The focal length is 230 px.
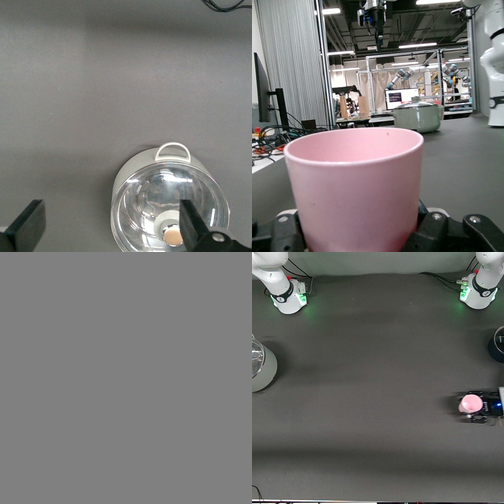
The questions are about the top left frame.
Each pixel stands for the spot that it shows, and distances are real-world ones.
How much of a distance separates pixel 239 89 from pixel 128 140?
301 millimetres

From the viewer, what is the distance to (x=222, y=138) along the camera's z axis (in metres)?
0.58

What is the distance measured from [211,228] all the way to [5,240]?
51.1 centimetres

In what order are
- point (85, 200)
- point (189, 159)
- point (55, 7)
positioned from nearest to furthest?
point (189, 159), point (55, 7), point (85, 200)

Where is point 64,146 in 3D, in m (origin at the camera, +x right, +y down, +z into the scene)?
(-0.157, 0.051, 0.584)

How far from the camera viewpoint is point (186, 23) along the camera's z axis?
1.783 ft

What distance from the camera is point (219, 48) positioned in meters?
0.55

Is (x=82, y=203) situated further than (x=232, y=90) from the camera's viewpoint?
Yes

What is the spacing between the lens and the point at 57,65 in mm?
559

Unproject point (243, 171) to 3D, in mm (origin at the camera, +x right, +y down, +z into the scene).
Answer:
(301, 116, 587)

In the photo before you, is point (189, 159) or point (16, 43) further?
point (16, 43)

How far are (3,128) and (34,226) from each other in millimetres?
520

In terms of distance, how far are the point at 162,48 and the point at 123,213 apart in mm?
396

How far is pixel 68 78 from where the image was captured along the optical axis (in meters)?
0.56

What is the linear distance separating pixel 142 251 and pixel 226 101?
0.40 m

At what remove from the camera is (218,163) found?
23.05 inches

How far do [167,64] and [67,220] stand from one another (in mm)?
483

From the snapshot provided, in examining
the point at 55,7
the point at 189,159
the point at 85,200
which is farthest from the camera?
the point at 85,200

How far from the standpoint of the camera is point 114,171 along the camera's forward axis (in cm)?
59.2

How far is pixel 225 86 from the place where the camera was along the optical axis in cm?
56.1

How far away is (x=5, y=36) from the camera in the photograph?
1.807 ft

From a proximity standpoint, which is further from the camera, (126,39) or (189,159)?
(126,39)

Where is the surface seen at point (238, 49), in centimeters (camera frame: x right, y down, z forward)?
(27.0, -18.4, 54.9)
